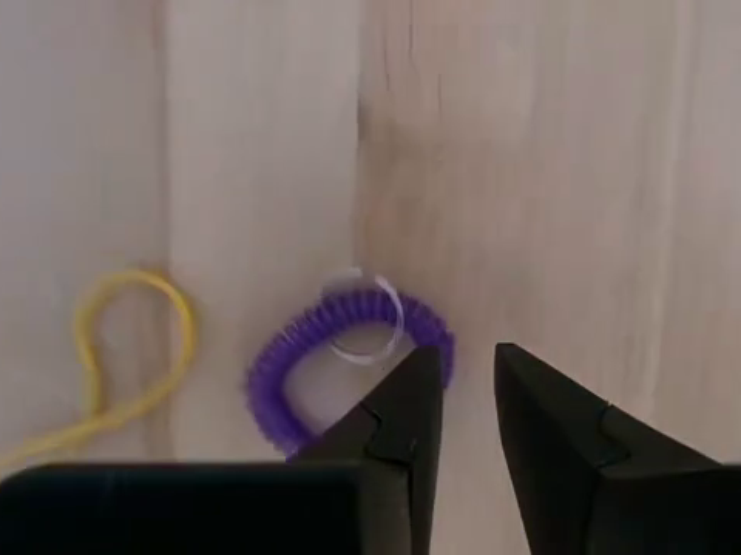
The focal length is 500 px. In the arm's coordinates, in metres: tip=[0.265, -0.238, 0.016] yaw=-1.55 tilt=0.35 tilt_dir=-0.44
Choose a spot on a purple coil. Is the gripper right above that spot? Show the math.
Purple coil: at (351, 309)
Going straight down, the gripper lands at: (446, 346)
Error right in the picture ~ -0.026 m
Error up in the picture ~ 0.012 m
Picture right, in the arm's axes = (cos(yaw), sin(yaw)) = (cos(-1.55), sin(-1.55)) = (0.021, -1.000)
Picture up, in the arm's axes = (-sin(yaw), cos(yaw)) = (1.000, 0.021)
Move = error right * picture right + error up * picture up = -0.026 * (0.021, -1.000) + 0.012 * (1.000, 0.021) = (0.011, 0.026) m
Goal = tip + move = (0.265, -0.238) + (0.011, 0.026) = (0.276, -0.212) m
Length of the move = sqrt(0.011**2 + 0.026**2) = 0.028 m
Lined up (within 0.02 m)? 0.028 >= 0.02, so no
